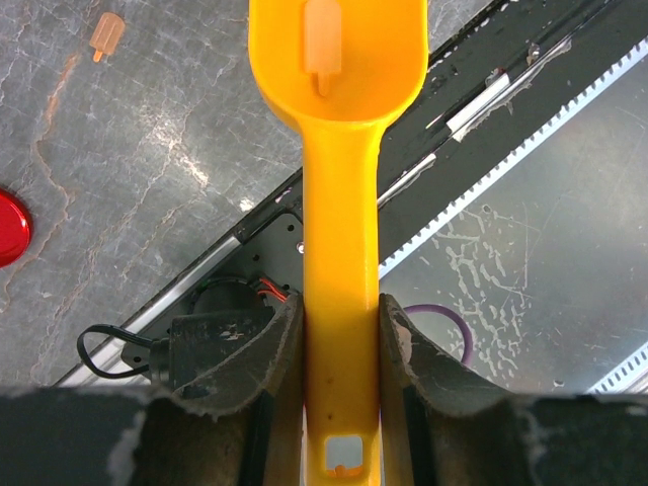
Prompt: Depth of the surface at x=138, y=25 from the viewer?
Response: ~31.5 centimeters

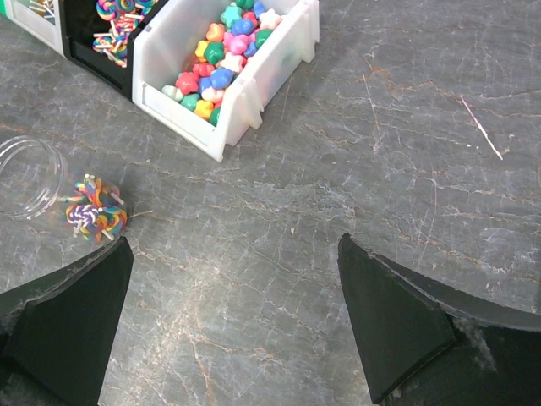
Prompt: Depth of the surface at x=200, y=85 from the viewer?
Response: ~37.4 centimeters

